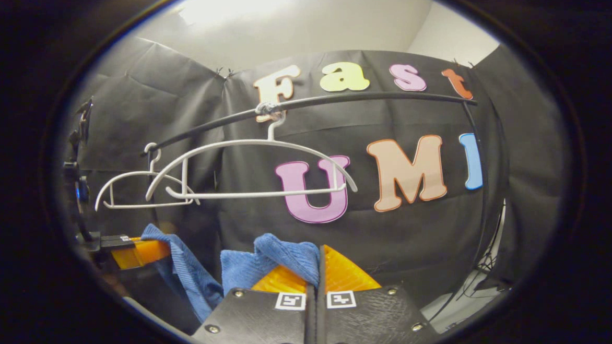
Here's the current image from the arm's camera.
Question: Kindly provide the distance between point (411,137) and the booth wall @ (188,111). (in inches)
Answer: approximately 40.7in

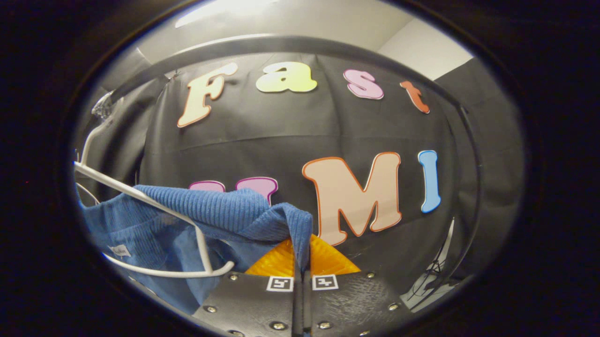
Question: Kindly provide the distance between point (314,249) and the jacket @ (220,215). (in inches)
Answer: approximately 3.5in

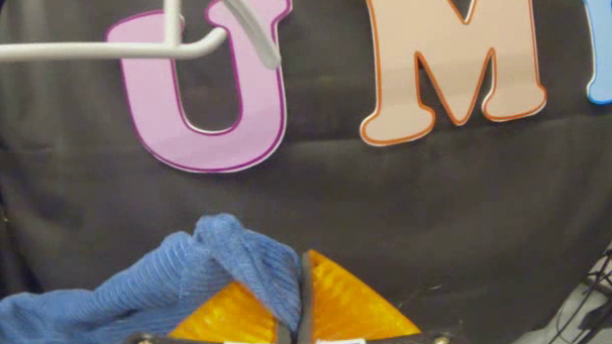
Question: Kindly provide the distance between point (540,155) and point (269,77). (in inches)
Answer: approximately 19.4in

